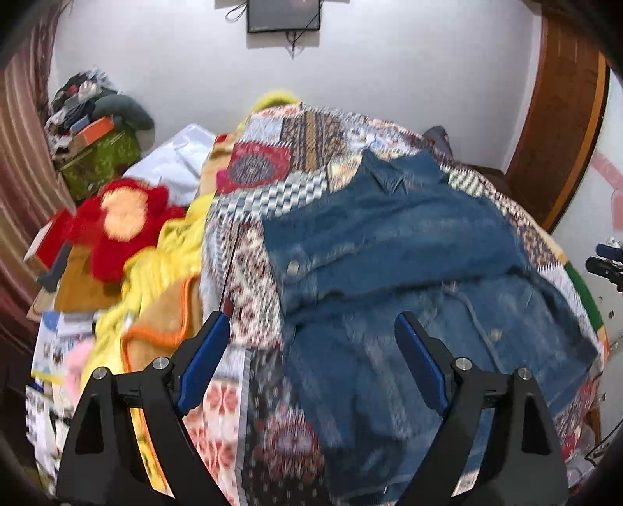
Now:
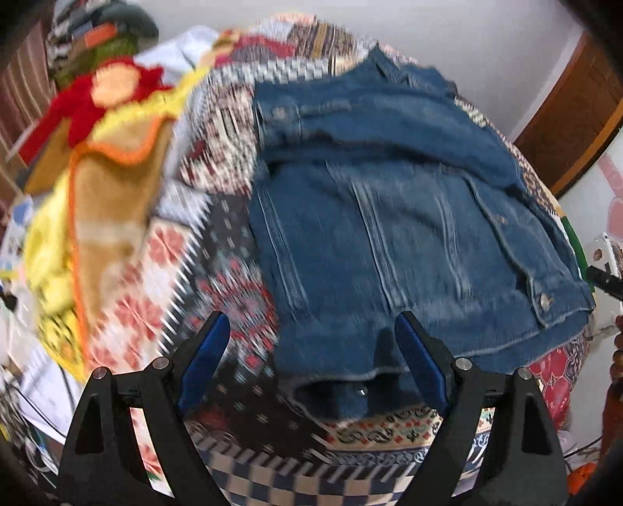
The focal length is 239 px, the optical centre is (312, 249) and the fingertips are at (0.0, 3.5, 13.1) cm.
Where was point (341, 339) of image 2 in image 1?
[368, 467]
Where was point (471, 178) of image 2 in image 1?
[469, 297]
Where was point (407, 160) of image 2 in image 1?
[411, 291]
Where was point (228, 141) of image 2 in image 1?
[251, 293]
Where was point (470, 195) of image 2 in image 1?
[468, 319]
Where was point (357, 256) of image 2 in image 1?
[374, 404]
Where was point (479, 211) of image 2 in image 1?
[475, 333]
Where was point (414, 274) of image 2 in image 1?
[417, 408]
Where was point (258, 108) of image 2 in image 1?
[272, 261]
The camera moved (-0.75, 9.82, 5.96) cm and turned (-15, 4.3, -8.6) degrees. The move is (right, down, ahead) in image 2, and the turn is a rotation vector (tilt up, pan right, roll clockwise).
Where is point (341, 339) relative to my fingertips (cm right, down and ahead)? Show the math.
Match in image 1: (368, 467)
Lens distortion: too large to triangulate
Estimated depth ≈ 12.5 cm
Right of the camera ≈ 1.6 cm
Down from the camera ≈ 5.0 cm
Offset = (right, down, depth) - fingertips = (1.6, 5.0, 12.5) - (0.0, 3.5, 13.1) = (1.6, 1.5, -0.6) cm
Would the fingertips close on that exact spot? maybe
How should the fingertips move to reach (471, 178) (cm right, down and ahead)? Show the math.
Match in image 1: (469, 297)
Lens distortion: too large to triangulate
Estimated depth ≈ 21.6 cm
Right of the camera ≈ 17.9 cm
Down from the camera ≈ -8.1 cm
Offset = (right, down, depth) - fingertips = (17.9, -8.1, 21.6) - (0.0, 3.5, 13.1) = (17.9, -11.6, 8.5) cm
Would the fingertips close on that exact spot? no
